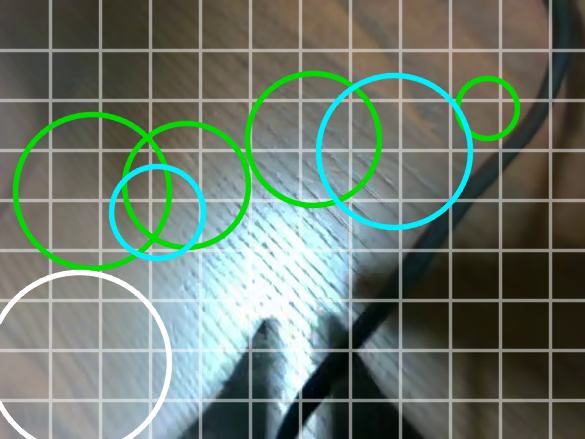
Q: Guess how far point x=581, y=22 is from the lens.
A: 0.08 metres
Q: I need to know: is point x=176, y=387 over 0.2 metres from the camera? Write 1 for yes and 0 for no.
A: 0
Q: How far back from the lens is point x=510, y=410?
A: 0.10 metres
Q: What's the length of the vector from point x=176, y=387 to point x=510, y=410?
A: 0.11 metres
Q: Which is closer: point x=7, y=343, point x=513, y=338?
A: Point x=513, y=338
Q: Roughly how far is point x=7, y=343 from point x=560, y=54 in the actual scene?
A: 0.24 metres
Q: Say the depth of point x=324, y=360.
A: 0.12 metres
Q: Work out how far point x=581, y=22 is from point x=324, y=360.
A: 0.10 metres
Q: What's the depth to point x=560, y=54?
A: 0.09 metres
